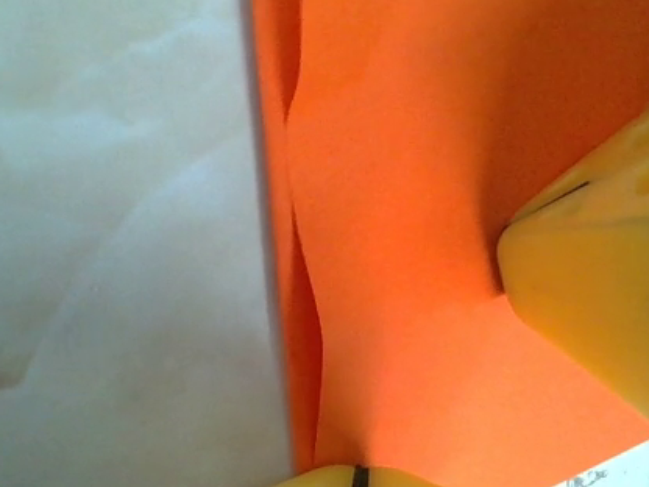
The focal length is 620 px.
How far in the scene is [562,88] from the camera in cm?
9.9

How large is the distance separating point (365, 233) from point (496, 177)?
25mm

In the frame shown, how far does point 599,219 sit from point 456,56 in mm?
32

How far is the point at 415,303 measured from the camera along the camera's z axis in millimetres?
92

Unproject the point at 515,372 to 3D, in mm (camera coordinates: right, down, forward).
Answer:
(33, 22, 104)

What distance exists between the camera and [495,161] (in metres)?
0.095

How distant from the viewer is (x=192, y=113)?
0.242ft

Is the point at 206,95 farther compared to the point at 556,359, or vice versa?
the point at 556,359

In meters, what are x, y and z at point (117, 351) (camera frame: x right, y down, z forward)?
(-0.025, 0.013, 0.074)

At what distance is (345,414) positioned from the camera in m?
0.090

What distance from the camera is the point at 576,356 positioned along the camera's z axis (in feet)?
0.282

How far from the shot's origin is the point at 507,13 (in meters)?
0.092

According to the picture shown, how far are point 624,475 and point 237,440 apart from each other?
90mm

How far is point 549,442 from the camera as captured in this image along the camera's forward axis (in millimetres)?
112

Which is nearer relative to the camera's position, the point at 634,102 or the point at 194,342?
the point at 194,342

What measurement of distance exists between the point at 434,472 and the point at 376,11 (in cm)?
7.2

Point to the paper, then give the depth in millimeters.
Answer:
(443,175), 91 millimeters
